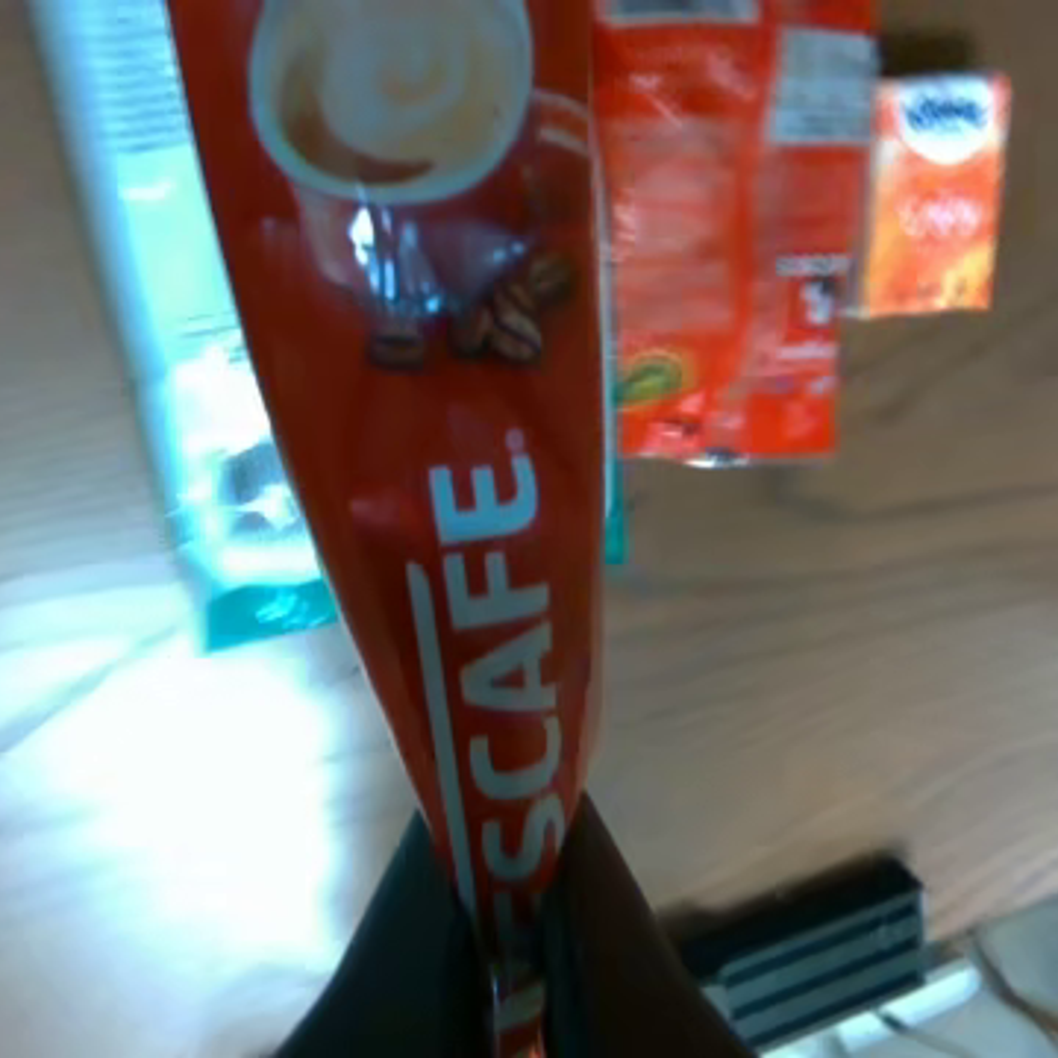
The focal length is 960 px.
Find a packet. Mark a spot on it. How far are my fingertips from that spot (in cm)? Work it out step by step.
Where the fingertips would meet: pixel (482, 875), depth ≈ 9.5 cm
Packet: pixel (941, 116), depth ≈ 29.3 cm
Ahead = object depth - fingertip depth = 29.3 - 9.5 = 19.8 cm
Right of the fingertips ≈ 14.2 cm
Down from the fingertips ≈ -16.1 cm
Distance = √(ahead² + right² + down²) = √(19.8² + 14.2² + (-16.1)²) = 29.2 cm
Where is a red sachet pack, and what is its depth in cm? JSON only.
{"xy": [733, 89], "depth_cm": 26.6}
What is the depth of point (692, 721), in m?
0.376
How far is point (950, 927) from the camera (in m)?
0.458
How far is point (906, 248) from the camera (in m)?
0.304
